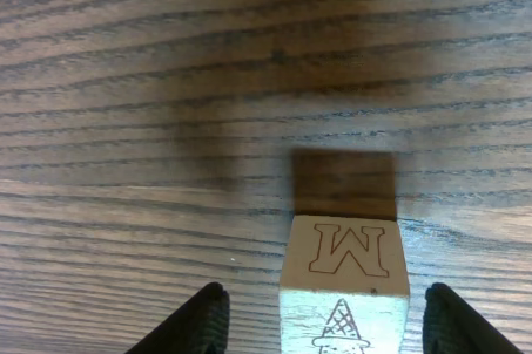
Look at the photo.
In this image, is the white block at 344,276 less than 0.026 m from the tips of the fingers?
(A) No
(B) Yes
(B) Yes

